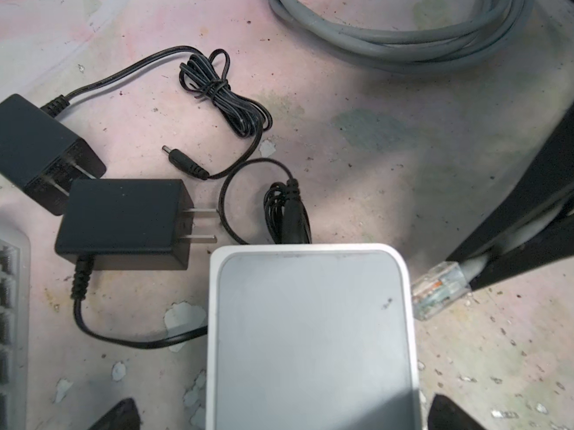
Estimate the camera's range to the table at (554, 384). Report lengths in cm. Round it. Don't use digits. thirteen centimetres
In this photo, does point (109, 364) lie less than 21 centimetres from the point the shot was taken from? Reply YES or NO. YES
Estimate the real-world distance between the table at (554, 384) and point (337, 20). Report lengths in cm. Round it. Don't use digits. twenty-four centimetres
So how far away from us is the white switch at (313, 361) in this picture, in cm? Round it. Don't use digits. nine centimetres
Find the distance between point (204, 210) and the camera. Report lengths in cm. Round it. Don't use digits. fifteen centimetres
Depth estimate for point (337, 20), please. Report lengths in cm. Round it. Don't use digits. twenty-three centimetres
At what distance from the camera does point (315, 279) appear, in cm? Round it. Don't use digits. ten centimetres
